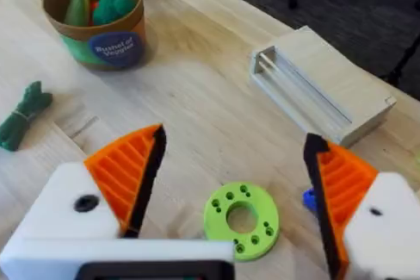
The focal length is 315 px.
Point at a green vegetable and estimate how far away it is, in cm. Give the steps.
Location: (22, 116)
Endpoints: (0, 147), (41, 91)
Size in pixels = sqrt((41 - 0)**2 + (147 - 91)**2) = 69 px
Physical size ~ 8.9 cm
Depth = focal length * physical size / size in pixels = 315 * 8.9 / 69 = 40.6 cm
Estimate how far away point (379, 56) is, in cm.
182.1
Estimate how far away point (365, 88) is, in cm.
43.9
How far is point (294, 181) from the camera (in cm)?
41.0
